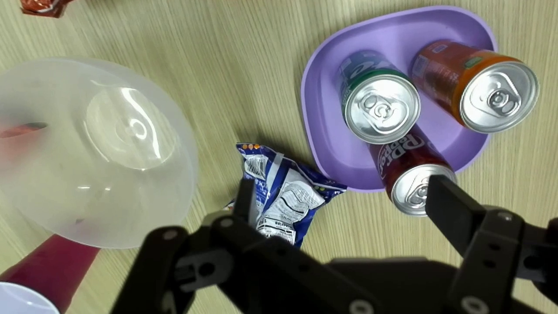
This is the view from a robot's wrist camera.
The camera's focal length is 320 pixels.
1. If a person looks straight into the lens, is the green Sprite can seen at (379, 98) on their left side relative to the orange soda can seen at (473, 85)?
no
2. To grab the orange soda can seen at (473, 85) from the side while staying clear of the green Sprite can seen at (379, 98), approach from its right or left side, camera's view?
right
